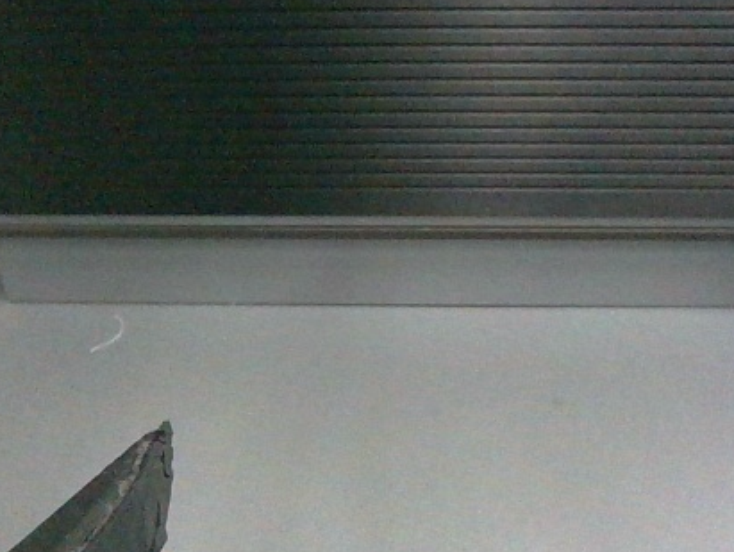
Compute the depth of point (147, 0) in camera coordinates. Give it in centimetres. 95.2 centimetres
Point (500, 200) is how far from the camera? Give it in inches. 41.5 inches
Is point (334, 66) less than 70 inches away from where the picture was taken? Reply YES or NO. YES
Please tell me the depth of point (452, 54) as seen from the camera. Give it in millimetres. 929 millimetres
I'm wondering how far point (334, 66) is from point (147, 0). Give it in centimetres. 25.7 centimetres
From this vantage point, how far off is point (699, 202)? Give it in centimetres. 102.7 centimetres
